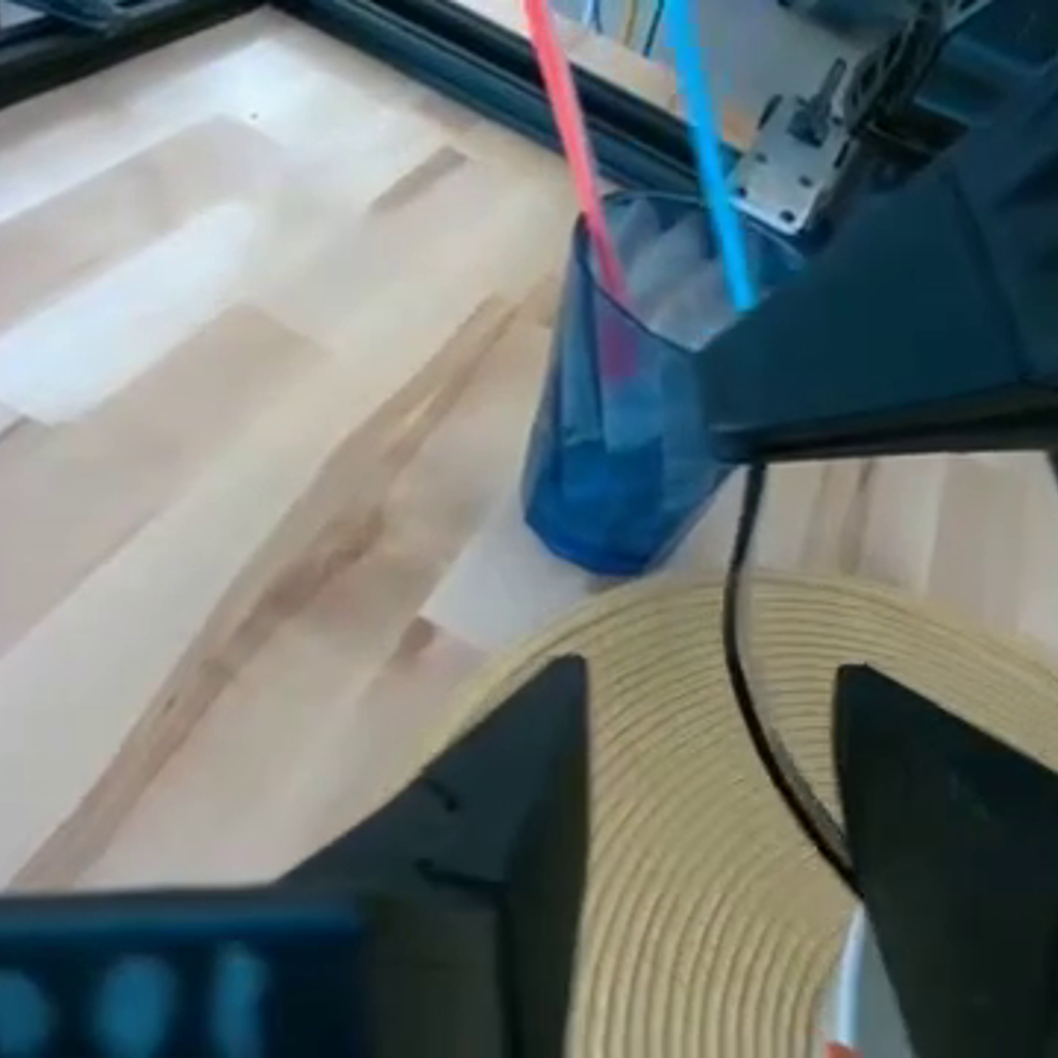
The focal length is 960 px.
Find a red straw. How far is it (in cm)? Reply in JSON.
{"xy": [553, 69], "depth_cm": 25.5}
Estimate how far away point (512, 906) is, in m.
0.06
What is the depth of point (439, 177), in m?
0.48
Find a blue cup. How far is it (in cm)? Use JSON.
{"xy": [624, 474], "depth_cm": 31.1}
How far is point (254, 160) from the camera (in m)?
0.44
